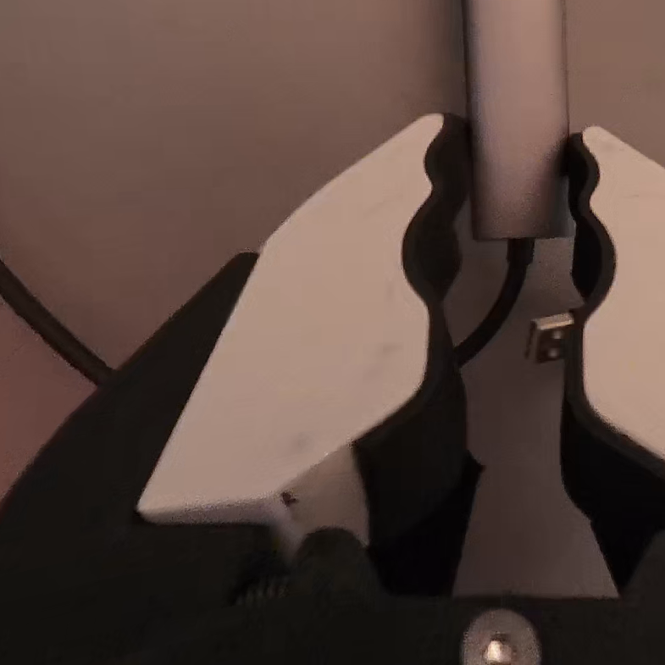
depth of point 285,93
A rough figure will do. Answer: Approx. 7 inches
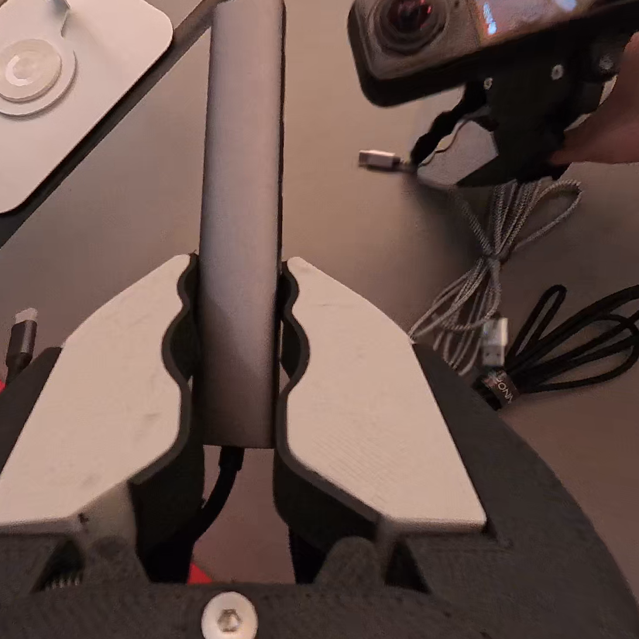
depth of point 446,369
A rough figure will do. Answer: Approx. 4 inches
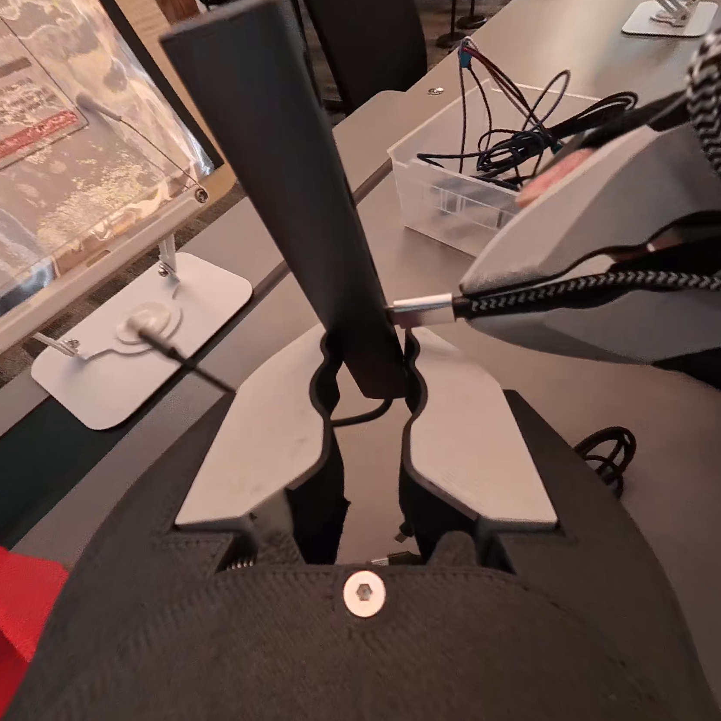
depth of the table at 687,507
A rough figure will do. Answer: Approx. 10 inches
